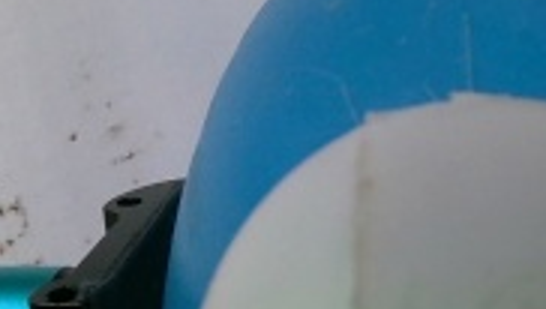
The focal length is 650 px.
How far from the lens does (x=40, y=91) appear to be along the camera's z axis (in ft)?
0.80

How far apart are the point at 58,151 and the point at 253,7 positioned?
8.6 centimetres

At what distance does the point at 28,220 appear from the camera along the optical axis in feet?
0.77

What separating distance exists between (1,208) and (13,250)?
1.5cm

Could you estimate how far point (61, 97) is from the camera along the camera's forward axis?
0.795 feet

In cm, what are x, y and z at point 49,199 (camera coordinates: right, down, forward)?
(-7.7, 1.6, 23.5)

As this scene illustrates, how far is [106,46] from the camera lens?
24.4 centimetres

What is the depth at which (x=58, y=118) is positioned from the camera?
0.790 feet

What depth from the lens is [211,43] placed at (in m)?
0.24

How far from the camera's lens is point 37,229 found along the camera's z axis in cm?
23.4

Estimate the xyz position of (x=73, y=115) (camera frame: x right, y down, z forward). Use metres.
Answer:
(-0.069, -0.013, 0.240)

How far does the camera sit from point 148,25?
244 mm

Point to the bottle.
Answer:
(412, 49)
